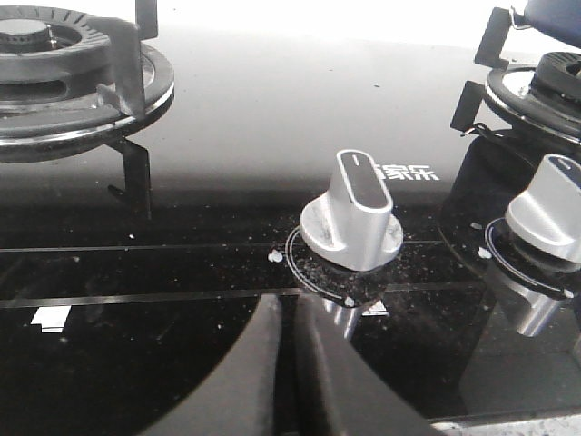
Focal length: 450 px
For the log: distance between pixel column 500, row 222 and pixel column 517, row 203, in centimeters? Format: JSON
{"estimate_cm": 1.7}
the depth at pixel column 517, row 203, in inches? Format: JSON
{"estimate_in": 8.4}
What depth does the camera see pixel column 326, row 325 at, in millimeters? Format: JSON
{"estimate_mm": 94}
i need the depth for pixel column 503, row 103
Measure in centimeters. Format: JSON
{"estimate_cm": 36.4}
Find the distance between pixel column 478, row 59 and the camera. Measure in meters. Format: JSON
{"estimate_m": 0.422}
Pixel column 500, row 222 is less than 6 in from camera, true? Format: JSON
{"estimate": false}
